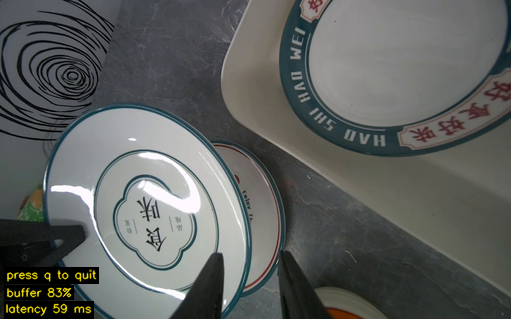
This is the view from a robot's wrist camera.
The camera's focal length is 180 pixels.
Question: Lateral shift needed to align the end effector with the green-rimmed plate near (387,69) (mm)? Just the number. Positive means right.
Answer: 133

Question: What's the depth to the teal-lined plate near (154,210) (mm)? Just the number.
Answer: 164

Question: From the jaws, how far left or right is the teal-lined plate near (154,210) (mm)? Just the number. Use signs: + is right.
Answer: -86

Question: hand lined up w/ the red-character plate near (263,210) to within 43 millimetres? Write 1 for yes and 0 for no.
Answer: 0

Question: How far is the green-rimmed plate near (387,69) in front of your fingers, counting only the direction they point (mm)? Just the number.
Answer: 122

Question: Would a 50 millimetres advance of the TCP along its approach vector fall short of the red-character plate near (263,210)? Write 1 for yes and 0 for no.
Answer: 1

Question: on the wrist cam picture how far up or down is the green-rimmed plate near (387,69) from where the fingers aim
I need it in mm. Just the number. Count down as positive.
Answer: -82

